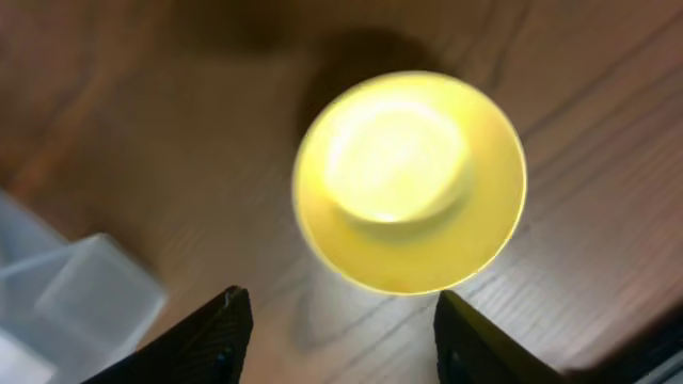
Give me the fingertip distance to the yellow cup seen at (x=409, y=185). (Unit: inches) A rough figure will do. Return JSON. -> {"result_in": 5}
